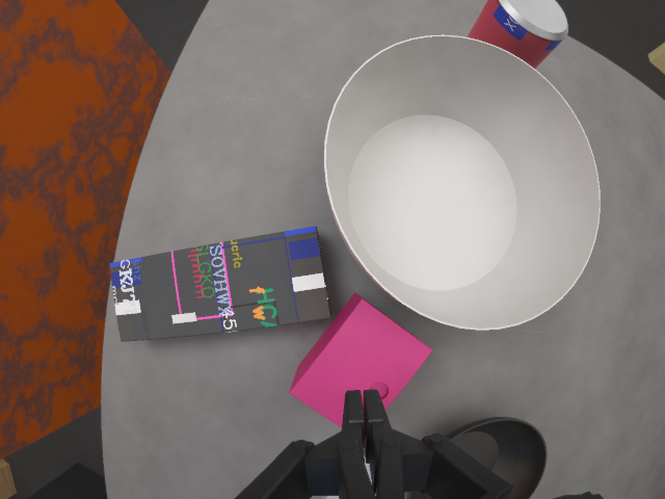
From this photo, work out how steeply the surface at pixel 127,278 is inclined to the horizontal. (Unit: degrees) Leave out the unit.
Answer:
0
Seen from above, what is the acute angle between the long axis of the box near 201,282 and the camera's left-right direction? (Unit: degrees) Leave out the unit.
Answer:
9
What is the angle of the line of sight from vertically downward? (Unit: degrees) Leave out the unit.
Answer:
4
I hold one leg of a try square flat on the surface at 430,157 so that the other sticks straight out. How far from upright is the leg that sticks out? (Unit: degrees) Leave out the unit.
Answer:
0
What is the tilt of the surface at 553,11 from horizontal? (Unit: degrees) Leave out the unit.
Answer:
0
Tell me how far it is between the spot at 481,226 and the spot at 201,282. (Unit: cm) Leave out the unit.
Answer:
23.7
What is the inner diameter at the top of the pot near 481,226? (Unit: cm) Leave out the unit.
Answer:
19.2
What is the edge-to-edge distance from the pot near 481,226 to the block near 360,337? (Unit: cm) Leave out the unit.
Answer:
1.2
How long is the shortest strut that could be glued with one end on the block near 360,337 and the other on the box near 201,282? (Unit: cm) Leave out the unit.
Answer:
0.6
